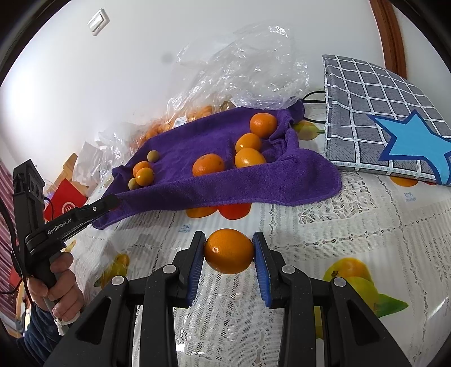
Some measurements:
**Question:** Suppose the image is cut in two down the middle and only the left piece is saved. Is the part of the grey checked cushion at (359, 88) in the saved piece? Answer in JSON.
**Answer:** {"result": "no"}

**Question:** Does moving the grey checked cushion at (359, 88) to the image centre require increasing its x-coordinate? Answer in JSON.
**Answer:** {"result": "no"}

